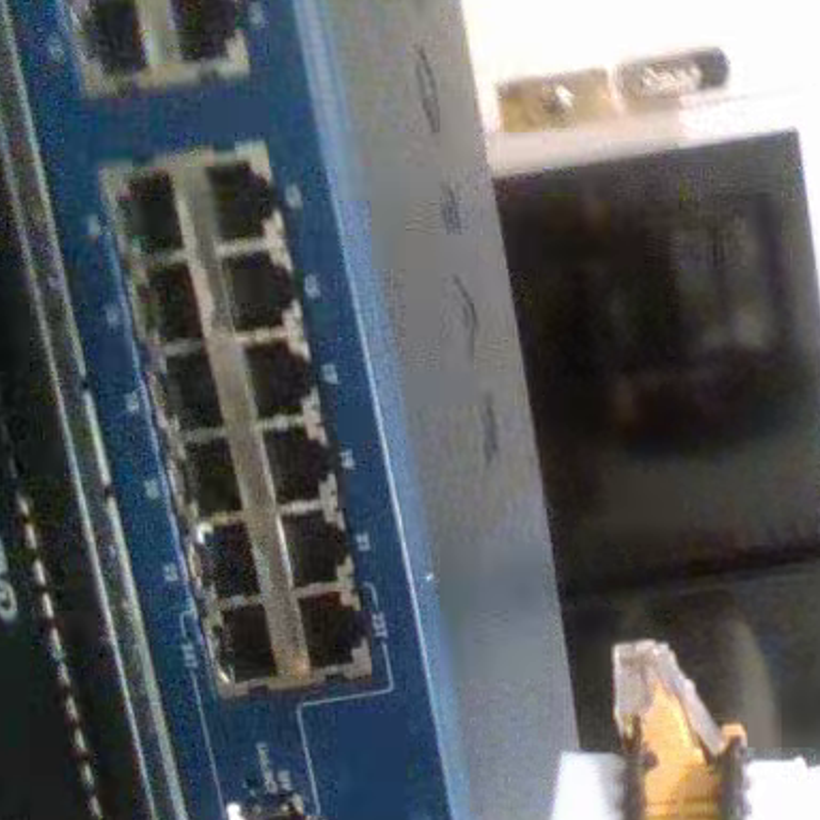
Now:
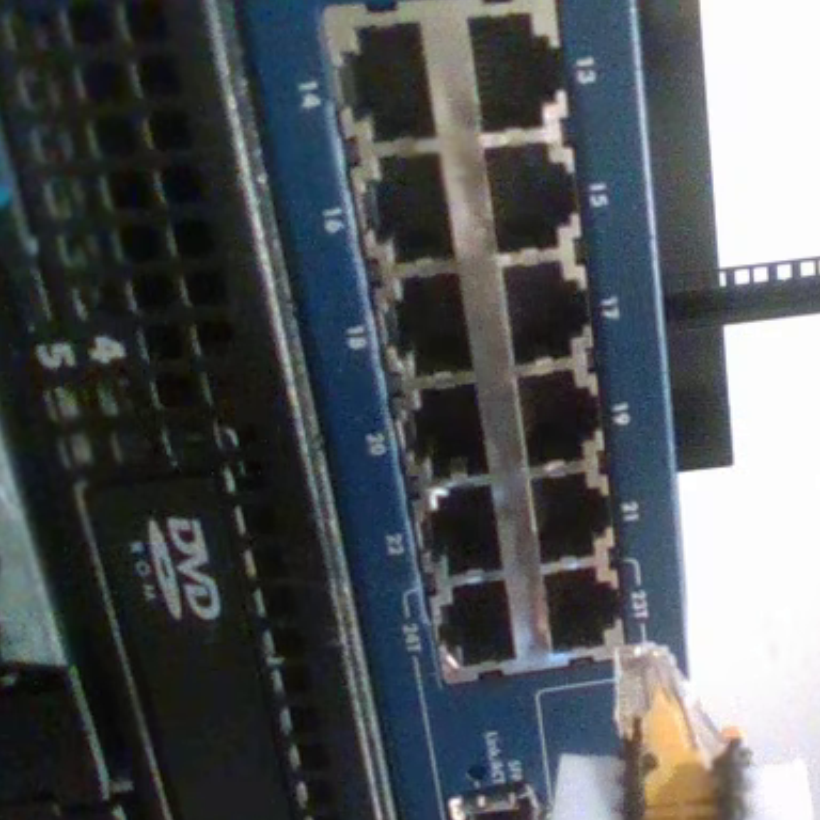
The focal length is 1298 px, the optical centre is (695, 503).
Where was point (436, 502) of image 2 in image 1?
[203, 537]
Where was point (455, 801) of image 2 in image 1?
[235, 808]
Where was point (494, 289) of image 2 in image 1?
[235, 359]
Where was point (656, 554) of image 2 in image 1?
[388, 578]
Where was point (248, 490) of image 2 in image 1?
[37, 512]
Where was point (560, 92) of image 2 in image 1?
[275, 213]
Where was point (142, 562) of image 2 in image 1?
out of view
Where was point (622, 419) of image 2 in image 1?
[348, 463]
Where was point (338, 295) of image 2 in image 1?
[116, 370]
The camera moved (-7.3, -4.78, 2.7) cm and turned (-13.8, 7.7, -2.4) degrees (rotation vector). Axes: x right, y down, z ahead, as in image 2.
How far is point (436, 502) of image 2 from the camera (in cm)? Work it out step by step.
In image 1: (203, 537)
Lens distortion: small
Without the rotation = (203, 537) rotated by (13.8, -7.7, 2.4) degrees = (-20, 185)
Parallax in x = -20 - 436 = -456 px
Pixels from centre = -20 - 695 = -715 px
Depth = (focal length * move right - pixels from centre * move ahead) / parallax = (1298 * (-7.3) - (-715) * 2.7) / (-456) = (-9475.4 - (-1930.5)) / (-456) = -7544.9 / (-456) = 16.5 cm
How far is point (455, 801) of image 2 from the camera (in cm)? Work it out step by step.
In image 1: (235, 808)
Lens distortion: small
Without the rotation = (235, 808) rotated by (13.8, -7.7, 2.4) degrees = (36, 474)
Parallax in x = 36 - 455 = -419 px
Pixels from centre = 36 - 695 = -659 px
Depth = (focal length * move right - pixels from centre * move ahead) / parallax = (1298 * (-7.3) - (-659) * 2.7) / (-419) = (-9475.4 - (-1779.3)) / (-419) = -7696.1 / (-419) = 18.4 cm
